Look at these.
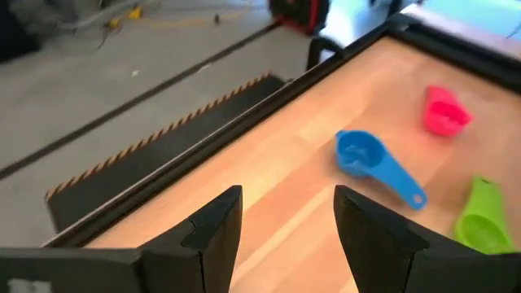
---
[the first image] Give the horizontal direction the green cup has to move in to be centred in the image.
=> left
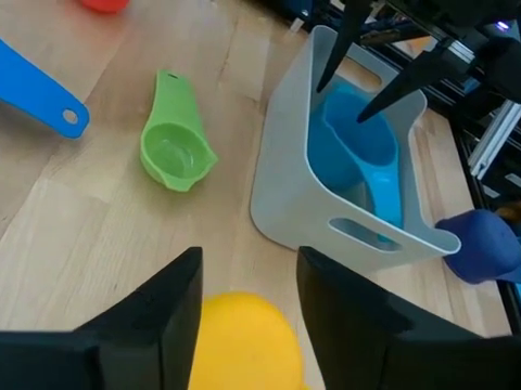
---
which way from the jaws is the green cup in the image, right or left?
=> left
